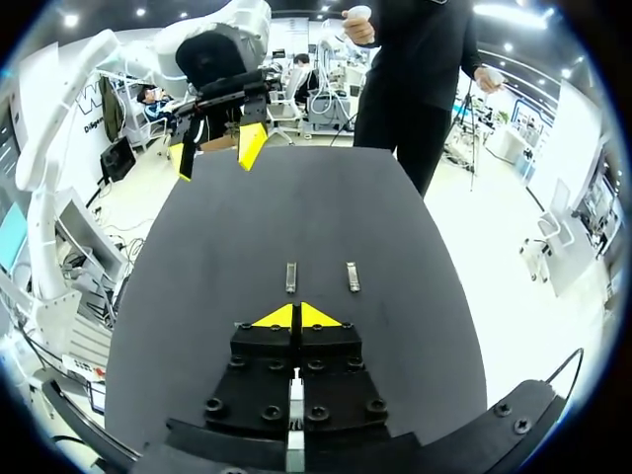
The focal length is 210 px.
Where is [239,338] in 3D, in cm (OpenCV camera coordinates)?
(-2.9, 4.7, 8.0)

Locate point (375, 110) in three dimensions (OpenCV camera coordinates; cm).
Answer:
(28.5, -48.5, 70.0)

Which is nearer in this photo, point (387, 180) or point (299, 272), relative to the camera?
point (299, 272)

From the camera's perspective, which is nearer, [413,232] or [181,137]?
[181,137]

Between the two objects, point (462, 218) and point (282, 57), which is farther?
point (282, 57)

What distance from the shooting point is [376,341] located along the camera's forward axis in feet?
0.859

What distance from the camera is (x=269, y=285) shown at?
0.328m

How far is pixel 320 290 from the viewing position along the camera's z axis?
320mm

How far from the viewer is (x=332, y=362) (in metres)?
0.074

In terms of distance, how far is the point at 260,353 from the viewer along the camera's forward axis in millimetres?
76

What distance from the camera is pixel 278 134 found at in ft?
7.897

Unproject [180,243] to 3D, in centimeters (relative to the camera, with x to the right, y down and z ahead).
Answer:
(-26.2, 2.6, 38.5)

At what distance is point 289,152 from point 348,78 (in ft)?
16.301

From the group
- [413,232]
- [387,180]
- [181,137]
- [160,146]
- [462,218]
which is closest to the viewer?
[181,137]

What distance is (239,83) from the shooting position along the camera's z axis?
0.177 meters

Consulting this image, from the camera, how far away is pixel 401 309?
29.0 cm

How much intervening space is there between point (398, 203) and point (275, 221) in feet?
0.926

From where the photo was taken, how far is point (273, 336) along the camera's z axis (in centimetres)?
8.3

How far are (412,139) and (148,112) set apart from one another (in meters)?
2.880

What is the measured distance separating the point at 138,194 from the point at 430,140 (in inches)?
104.19

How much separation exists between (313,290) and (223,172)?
41.6cm

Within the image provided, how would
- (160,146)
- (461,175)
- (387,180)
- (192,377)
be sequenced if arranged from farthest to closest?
1. (160,146)
2. (461,175)
3. (387,180)
4. (192,377)

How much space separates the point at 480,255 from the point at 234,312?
183.5 cm
